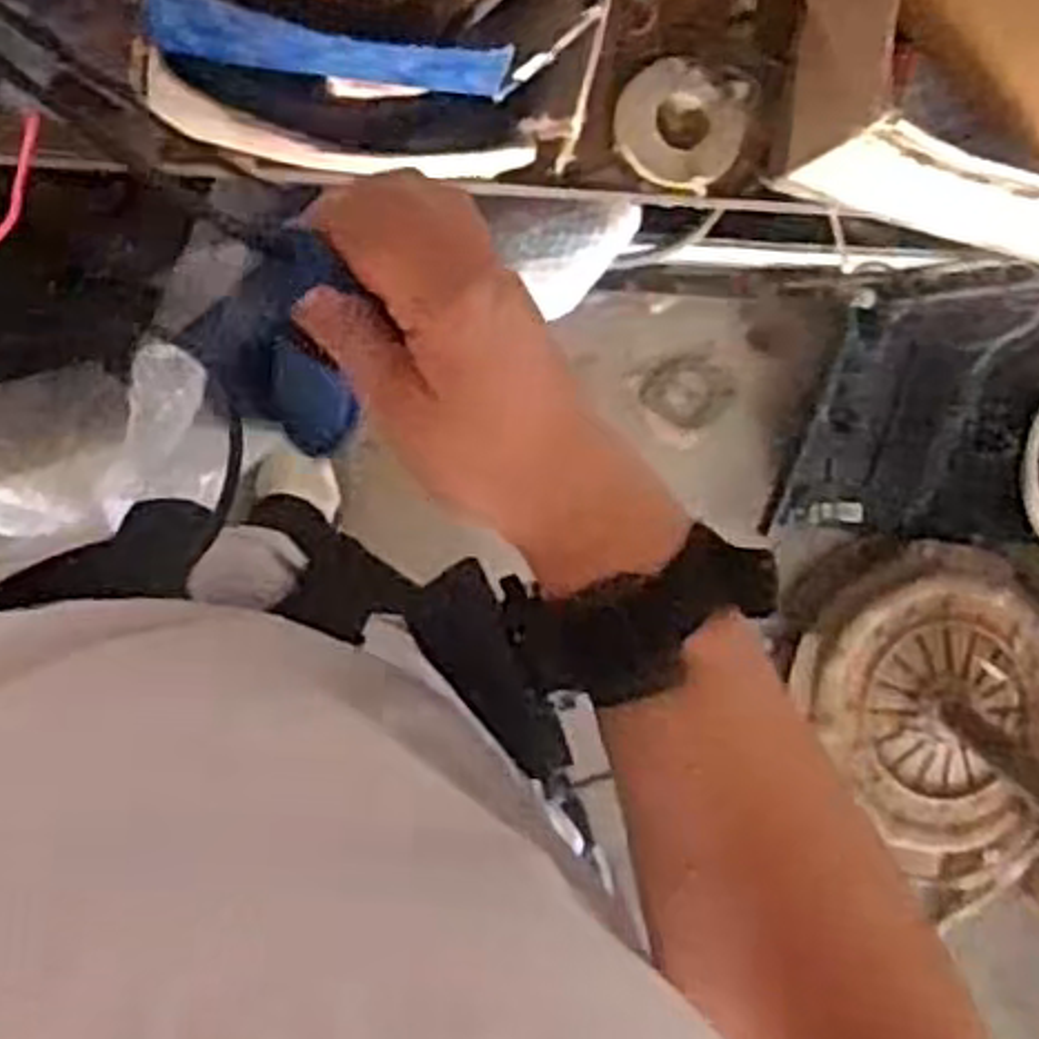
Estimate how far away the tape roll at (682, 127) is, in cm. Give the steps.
Edges: (609, 122), (757, 122)
True size ≈ 9.7 cm
Size in the image = 757 - 609 = 148 px
Focal length ≈ 1310 px
Depth = focal length × true size / size in the image = 1310 × 9.7 / 148 = 85.9 cm
